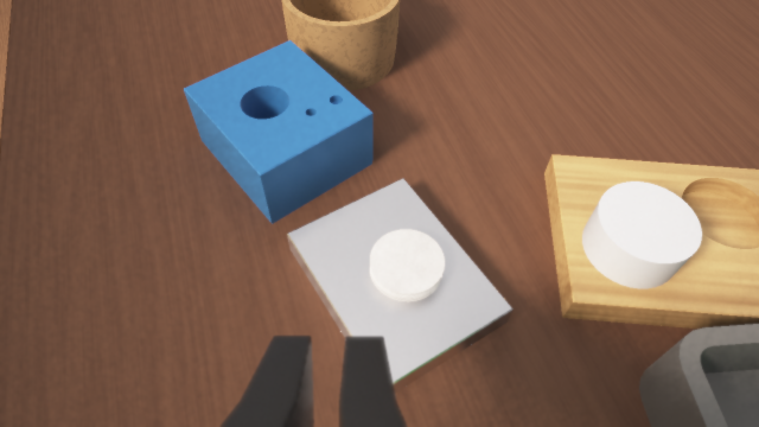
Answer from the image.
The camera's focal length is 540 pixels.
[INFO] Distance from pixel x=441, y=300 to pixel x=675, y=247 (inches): 3.5
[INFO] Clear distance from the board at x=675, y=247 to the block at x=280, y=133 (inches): 3.3
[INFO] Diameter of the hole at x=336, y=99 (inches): 0.2
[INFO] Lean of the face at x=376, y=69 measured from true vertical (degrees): 4
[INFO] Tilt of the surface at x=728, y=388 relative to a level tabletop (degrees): 0
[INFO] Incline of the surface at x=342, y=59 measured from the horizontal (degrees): 88
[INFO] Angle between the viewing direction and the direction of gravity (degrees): 36
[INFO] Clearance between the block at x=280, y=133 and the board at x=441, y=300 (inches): 0.6
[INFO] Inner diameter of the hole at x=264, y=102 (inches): 0.8
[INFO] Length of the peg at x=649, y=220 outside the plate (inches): 0.8
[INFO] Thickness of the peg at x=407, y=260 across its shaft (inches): 1.1
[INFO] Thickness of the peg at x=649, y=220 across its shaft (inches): 1.5
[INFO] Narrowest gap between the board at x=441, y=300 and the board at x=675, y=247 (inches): 0.9
